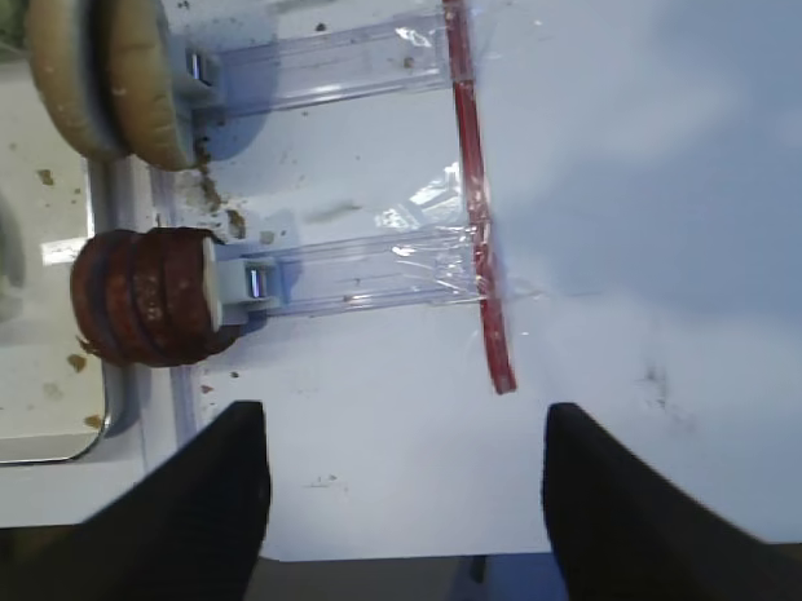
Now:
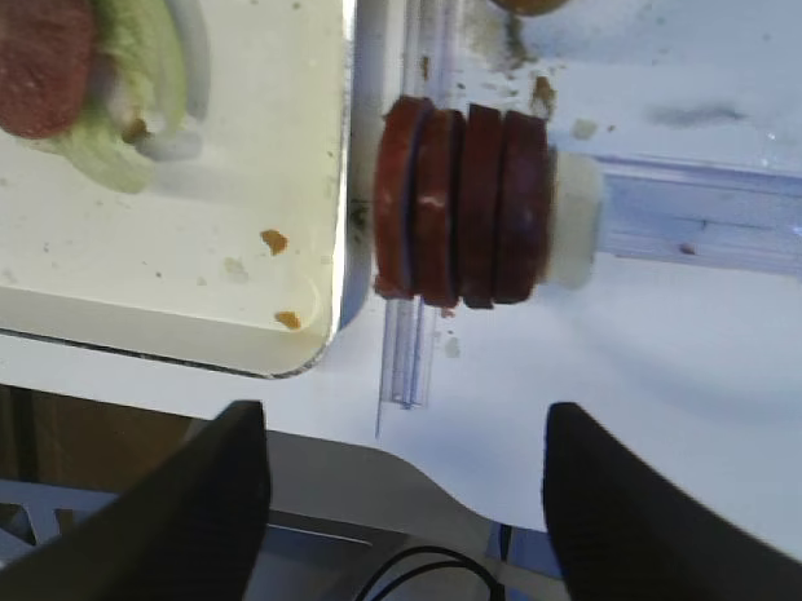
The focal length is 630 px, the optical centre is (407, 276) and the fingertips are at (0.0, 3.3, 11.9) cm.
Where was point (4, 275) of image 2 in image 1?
out of view
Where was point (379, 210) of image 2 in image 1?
[79, 304]
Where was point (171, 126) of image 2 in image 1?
out of view
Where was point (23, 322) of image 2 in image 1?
out of view
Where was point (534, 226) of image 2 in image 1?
[190, 290]
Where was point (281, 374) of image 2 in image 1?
[76, 455]
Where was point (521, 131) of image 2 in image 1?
[183, 234]
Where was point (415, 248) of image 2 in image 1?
[109, 318]
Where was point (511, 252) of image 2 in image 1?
[178, 309]
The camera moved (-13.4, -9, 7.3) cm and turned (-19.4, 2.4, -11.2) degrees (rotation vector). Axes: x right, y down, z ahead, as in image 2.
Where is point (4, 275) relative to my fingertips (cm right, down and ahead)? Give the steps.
In image 1: out of view, so can't triangulate
Depth ≈ 27.8 cm
Right of the camera ≈ -17.6 cm
Down from the camera ≈ 0.0 cm
Offset = (right, down, depth) - fingertips = (-17.6, 0.0, 27.8) - (0.0, 3.3, 11.9) = (-17.6, -3.3, 15.9) cm
Between the fingers? no
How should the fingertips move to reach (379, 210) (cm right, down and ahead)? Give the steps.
In image 1: (79, 304)
Lens distortion: small
With the camera's turn undone = (79, 304) rotated by (19.4, -2.4, 11.2) degrees = (45, 10)
Shift in x = 45 - 379 = -334 px
Pixels from centre = 45 - 407 = -362 px
Depth = (focal length · move right - pixels from centre · move ahead) / shift = (630 · (-13.4) - (-362) · 7.3) / (-334) = (-8442 - (-2642.6)) / (-334) = -5799.4 / (-334) = 17.4 cm
Right of the camera = (x - centre x) · depth / focal length = (379 - 407) · 17.4 / 630 = -0.8 cm
Down from the camera = (y - centre y) · depth / focal length = (210 - 276) · 17.4 / 630 = -1.8 cm
Offset = (right, down, depth) - fingertips = (-0.8, -1.8, 17.4) - (0.0, 3.3, 11.9) = (-0.8, -5.1, 5.5) cm
Between the fingers? no
